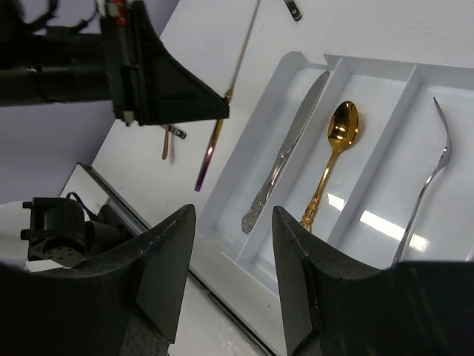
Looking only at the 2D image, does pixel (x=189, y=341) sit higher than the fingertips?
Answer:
No
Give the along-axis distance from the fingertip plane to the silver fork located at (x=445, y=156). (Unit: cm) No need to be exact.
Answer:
Roughly 10cm
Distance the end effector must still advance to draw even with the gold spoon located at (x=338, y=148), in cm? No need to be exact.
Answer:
Roughly 15cm
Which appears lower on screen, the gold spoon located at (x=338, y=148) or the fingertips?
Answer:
The fingertips
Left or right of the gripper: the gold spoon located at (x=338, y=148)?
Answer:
Right
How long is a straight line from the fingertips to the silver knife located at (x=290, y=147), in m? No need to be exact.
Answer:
Roughly 0.23m
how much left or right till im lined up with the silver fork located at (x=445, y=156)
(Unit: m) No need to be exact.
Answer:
Right 0.19m
